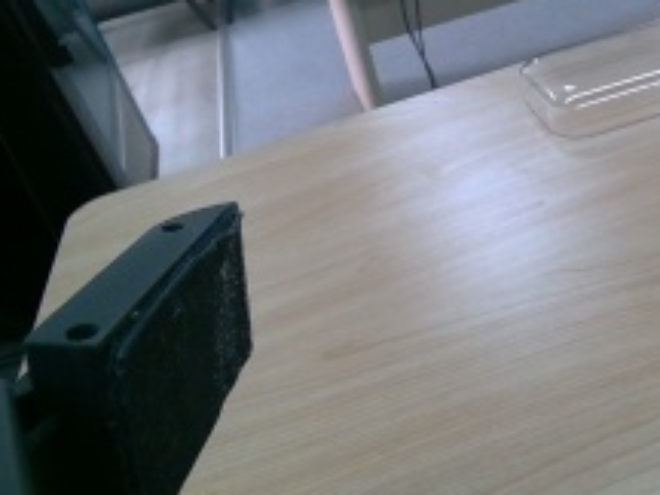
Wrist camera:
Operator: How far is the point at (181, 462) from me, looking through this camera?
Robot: 8.4 centimetres.
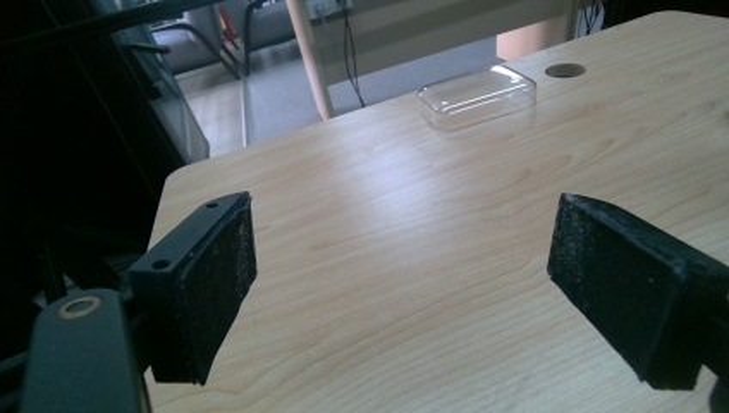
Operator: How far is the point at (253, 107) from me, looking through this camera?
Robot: 243.9 centimetres.
